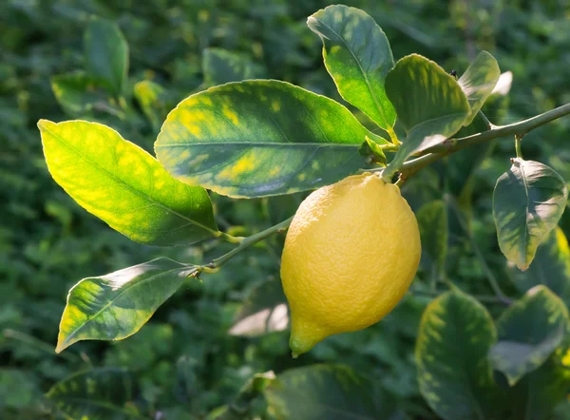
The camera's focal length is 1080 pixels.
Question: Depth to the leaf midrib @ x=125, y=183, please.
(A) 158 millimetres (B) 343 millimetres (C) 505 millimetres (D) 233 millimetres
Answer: C

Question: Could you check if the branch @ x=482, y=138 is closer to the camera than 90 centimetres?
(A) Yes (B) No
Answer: A

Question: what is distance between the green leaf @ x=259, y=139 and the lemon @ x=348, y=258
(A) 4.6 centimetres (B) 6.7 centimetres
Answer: B

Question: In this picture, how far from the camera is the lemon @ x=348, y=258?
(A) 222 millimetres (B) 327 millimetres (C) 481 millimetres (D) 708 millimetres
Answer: C

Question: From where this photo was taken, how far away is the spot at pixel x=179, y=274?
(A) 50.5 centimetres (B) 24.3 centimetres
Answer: A

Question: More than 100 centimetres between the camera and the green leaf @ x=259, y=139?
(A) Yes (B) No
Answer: B

